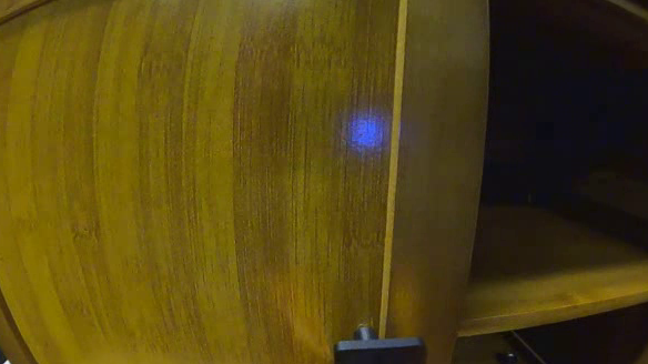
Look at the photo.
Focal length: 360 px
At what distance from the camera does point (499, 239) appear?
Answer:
Around 26.1 cm.
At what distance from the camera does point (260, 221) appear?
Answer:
Around 13.1 cm.
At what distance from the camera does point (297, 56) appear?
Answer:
Around 12.1 cm.
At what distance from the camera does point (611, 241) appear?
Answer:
Around 24.3 cm.
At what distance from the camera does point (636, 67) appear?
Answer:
Around 21.7 cm.
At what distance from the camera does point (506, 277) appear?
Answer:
Around 18.6 cm.
